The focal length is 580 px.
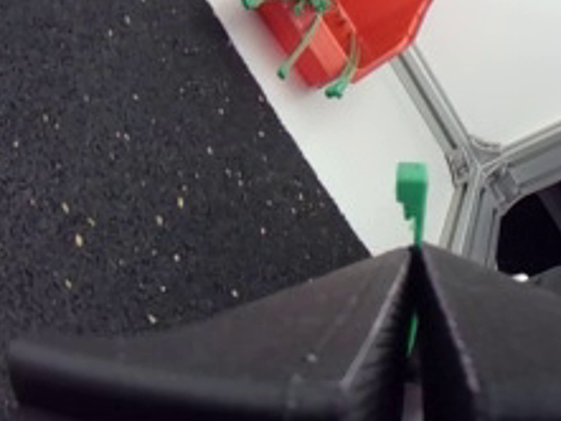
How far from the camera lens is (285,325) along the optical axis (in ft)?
0.209

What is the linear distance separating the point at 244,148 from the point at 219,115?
0.111 feet

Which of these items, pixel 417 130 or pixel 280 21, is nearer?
pixel 280 21

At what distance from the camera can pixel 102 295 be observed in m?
0.321

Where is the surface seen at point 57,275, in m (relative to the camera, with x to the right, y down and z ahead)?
(-0.124, 0.039, 0.302)

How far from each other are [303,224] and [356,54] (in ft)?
0.641

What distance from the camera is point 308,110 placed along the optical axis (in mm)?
585

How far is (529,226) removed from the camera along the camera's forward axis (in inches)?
55.56

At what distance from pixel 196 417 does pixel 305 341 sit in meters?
0.018

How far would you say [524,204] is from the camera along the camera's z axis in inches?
54.35

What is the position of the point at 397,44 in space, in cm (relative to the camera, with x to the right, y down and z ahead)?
(11.4, -16.5, 54.6)

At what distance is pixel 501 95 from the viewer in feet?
2.639

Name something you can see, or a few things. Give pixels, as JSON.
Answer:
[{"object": "tie", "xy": [415, 186]}]

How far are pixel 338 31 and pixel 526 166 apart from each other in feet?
1.172

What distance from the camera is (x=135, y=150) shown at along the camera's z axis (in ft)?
1.236

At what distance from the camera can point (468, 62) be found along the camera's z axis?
2.627 ft

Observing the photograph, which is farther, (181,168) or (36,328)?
(181,168)

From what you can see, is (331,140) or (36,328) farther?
(331,140)
